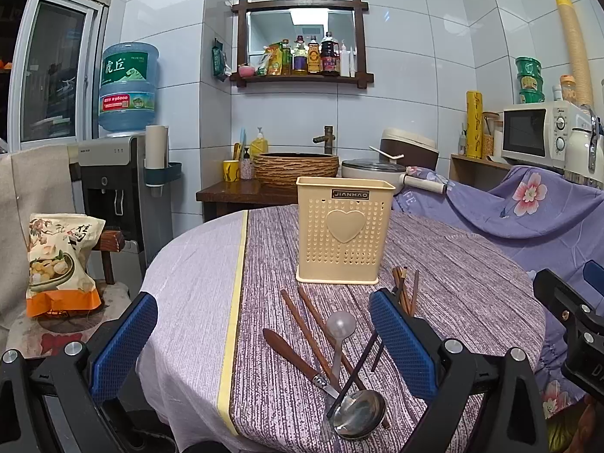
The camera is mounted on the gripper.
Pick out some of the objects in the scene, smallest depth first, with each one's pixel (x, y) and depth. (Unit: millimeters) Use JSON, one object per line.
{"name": "wooden handled utensil", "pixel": [277, 342], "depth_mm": 263}
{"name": "beige plastic basket", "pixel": [343, 223], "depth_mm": 365}
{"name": "snack food bag", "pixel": [60, 245], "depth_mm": 451}
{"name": "blue water jug", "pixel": [127, 91], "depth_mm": 871}
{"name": "black water dispenser", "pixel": [133, 200], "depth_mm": 937}
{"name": "brown woven basin", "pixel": [282, 168], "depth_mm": 1038}
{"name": "snack food bag", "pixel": [274, 66], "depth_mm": 1235}

